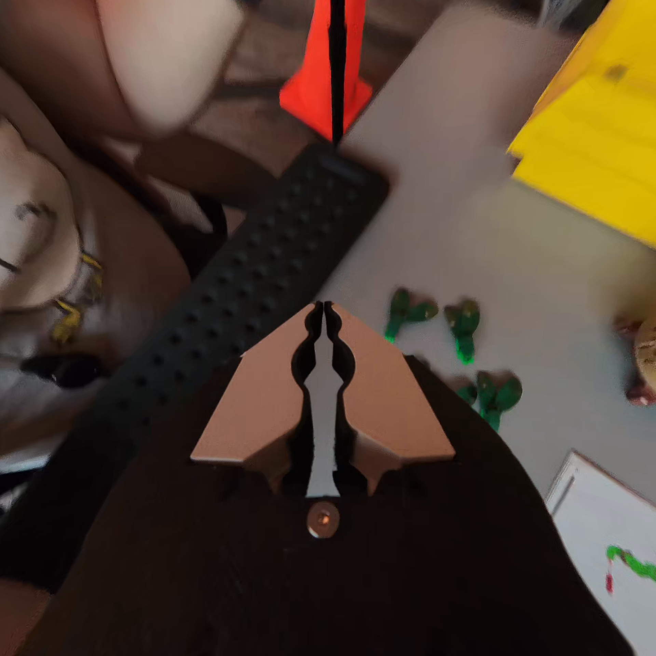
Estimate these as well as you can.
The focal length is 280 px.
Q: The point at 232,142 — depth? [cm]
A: 117.3 centimeters
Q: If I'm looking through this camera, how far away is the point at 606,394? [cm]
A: 22.9 centimeters
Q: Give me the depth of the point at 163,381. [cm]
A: 22.4 centimeters
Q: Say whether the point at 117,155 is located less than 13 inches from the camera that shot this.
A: nope
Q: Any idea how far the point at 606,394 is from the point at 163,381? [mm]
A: 366 millimeters
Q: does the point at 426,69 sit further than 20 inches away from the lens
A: nope
